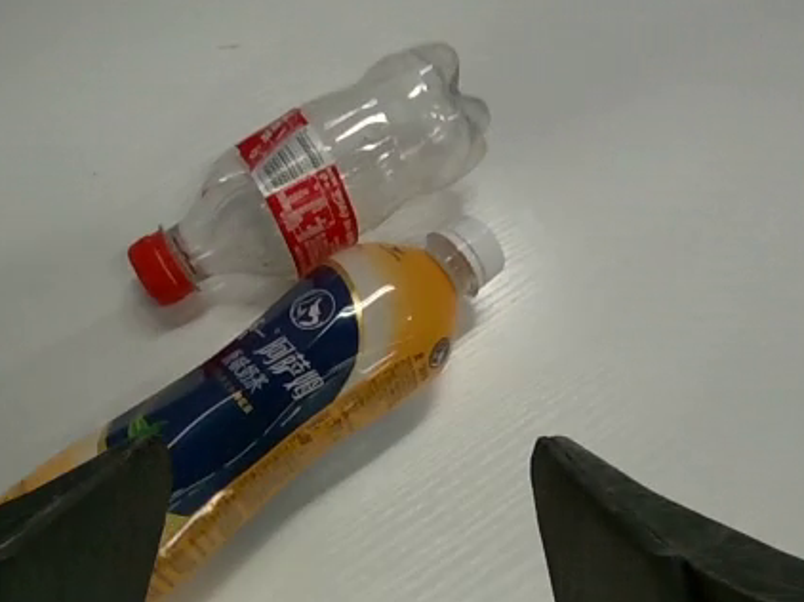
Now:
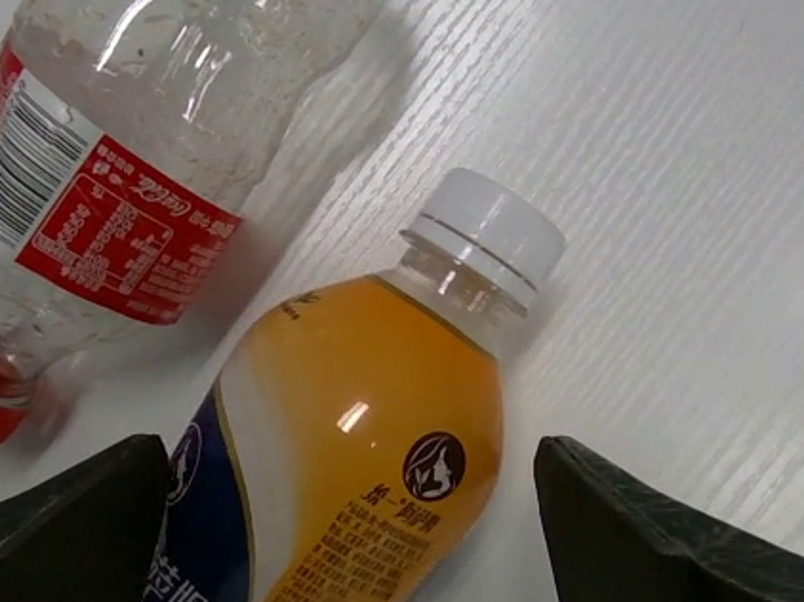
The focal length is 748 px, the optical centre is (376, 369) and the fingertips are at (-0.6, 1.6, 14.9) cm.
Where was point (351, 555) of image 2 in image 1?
[395, 381]
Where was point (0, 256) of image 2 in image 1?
[260, 193]
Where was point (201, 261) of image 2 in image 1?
[333, 248]
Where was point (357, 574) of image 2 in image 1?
[390, 391]
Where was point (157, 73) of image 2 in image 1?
[364, 152]
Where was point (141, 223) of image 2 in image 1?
[325, 211]
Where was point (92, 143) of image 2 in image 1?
[326, 165]
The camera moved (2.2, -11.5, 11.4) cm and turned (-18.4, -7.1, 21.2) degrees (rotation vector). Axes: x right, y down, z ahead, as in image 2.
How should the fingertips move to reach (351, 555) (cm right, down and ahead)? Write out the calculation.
Same point in image 1: (395, 381)
Lens distortion: small
Corrected for the turn = (395, 381) rotated by (18.4, 7.1, -21.2) degrees = (448, 111)
Disparity in y = 111 − 555 = -444 px
Pixels from centre = 111 − 369 = -258 px
Depth = (focal length × move down − pixels from centre × move ahead) ÷ disparity = (748 × (-11.5) − (-258) × 11.4) ÷ (-444) = (-8602 − (-2941.2)) ÷ (-444) = -5660.8 ÷ (-444) = 12.7 cm
Right of the camera = (x − centre x) × depth ÷ focal length = (351 − 376) × 12.7 ÷ 748 = -0.4 cm
Down from the camera = (y − centre y) × depth ÷ focal length = (555 − 369) × 12.7 ÷ 748 = 3.2 cm
Offset = (right, down, depth) − fingertips = (-0.4, 3.2, 12.7) − (-0.6, 1.6, 14.9) = (0.2, 1.6, -2.2) cm
Between the fingers? maybe
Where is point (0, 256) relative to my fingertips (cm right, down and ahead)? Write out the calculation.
Same point in image 1: (260, 193)
Lens distortion: small
Corrected for the turn = (260, 193) rotated by (18.4, 7.1, -21.2) degrees = (234, -34)
Disparity in y = -34 − 256 = -290 px
Pixels from centre = -34 − 369 = -403 px
Depth = (focal length × move down − pixels from centre × move ahead) ÷ disparity = (748 × (-11.5) − (-403) × 11.4) ÷ (-290) = (-8602 − (-4594.2)) ÷ (-290) = -4007.8 ÷ (-290) = 13.8 cm
Right of the camera = (x − centre x) × depth ÷ focal length = (0 − 376) × 13.8 ÷ 748 = -6.9 cm
Down from the camera = (y − centre y) × depth ÷ focal length = (256 − 369) × 13.8 ÷ 748 = -2.1 cm
Offset = (right, down, depth) − fingertips = (-6.9, -2.1, 13.8) − (-0.6, 1.6, 14.9) = (-6.3, -3.7, -1.1) cm
Between the fingers? no
